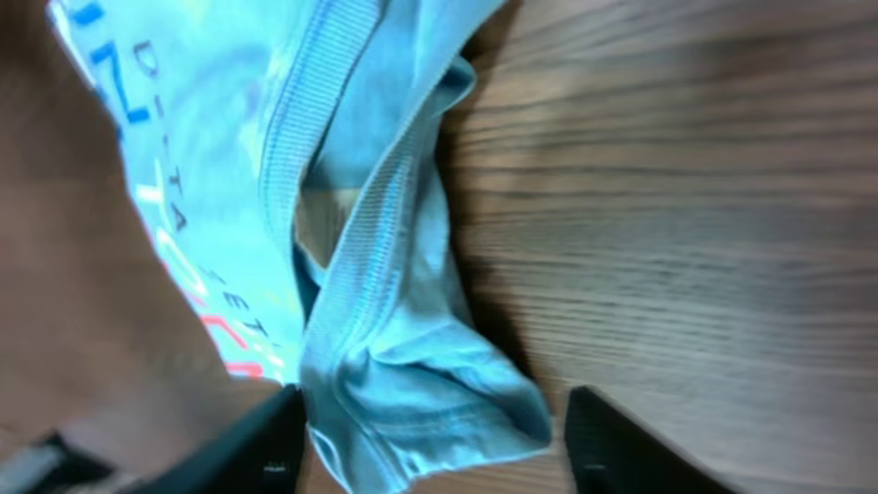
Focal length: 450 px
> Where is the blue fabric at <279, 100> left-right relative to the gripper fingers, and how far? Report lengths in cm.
left: 4.7
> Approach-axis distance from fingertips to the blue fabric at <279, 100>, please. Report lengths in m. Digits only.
0.068
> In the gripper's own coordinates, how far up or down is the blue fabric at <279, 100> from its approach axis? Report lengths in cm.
up: 5.5
